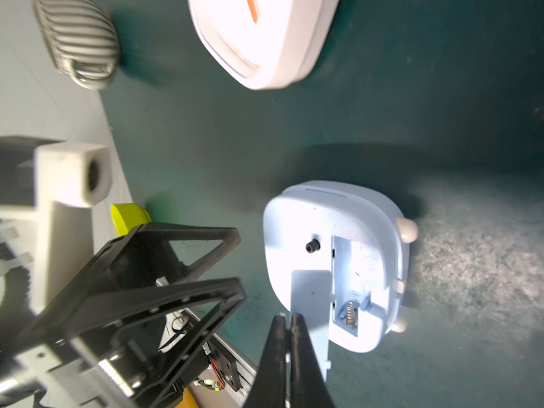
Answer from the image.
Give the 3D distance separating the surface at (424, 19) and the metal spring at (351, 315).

Approximately 14.7 centimetres

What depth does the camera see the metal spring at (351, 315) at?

Approximately 13.5 centimetres

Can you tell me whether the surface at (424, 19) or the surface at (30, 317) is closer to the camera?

The surface at (424, 19)

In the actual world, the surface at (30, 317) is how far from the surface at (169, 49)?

Approximately 26.2 centimetres

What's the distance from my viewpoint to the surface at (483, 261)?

Approximately 11.0 centimetres

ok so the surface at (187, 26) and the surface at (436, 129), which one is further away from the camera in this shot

The surface at (187, 26)

